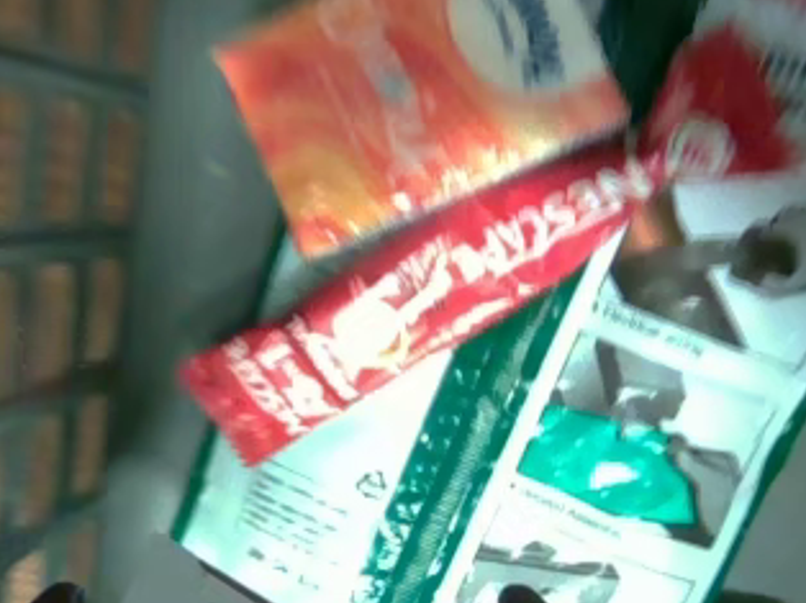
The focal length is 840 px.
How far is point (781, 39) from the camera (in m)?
0.17
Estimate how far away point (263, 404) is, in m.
0.21
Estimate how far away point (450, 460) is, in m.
0.21
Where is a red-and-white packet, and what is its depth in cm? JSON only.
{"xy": [440, 283], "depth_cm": 19.4}
